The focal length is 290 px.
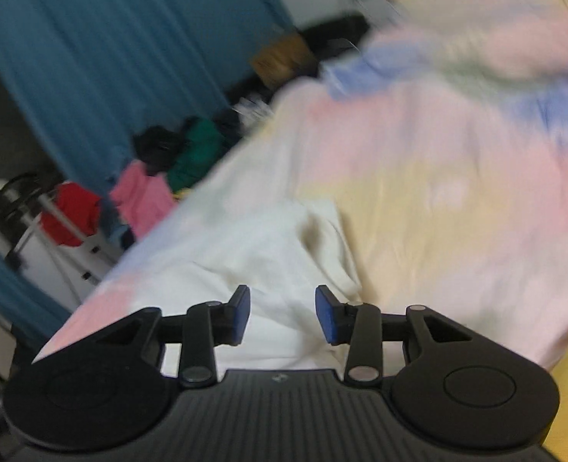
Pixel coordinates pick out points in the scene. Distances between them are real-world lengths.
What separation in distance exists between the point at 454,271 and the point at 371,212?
13.7cm

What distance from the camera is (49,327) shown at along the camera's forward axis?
1.405 m

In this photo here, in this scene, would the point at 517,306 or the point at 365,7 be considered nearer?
the point at 517,306

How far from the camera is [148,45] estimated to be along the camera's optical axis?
1125mm

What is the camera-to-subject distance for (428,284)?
261 mm

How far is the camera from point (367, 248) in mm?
329

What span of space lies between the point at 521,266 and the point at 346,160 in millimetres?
300

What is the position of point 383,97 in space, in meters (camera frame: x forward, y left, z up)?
(0.484, -0.194, 0.258)

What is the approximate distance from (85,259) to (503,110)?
5.152 feet

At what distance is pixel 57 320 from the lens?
4.703 feet

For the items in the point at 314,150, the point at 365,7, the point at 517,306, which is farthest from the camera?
the point at 365,7

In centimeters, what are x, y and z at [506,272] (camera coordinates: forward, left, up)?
(21.6, -22.0, -4.1)

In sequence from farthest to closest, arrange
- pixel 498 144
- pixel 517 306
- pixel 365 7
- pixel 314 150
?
pixel 365 7
pixel 314 150
pixel 498 144
pixel 517 306

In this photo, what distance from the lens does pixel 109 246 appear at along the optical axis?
1.266m

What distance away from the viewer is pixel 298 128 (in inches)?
21.40

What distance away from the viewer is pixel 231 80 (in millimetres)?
1411

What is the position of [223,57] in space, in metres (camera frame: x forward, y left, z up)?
(1.326, 0.330, 0.953)

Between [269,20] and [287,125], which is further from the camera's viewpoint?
[269,20]

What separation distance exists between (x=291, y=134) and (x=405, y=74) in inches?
11.31

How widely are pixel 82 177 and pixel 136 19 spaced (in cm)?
90.3

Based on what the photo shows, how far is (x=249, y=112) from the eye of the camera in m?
1.226

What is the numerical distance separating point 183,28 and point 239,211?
1.309 m

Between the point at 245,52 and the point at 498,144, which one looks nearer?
the point at 498,144
